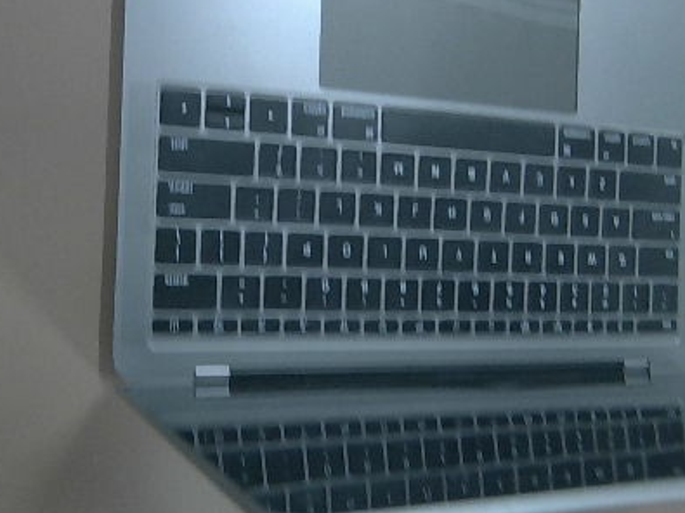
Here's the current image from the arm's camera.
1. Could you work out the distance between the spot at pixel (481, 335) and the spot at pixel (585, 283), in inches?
around 2.5 in
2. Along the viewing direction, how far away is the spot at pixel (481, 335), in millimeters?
around 386 mm
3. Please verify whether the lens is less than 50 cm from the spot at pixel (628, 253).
yep
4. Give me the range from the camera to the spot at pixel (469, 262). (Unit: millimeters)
around 381 mm
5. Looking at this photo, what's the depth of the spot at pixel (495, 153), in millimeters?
around 385 mm
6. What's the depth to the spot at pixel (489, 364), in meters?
around 0.389 m
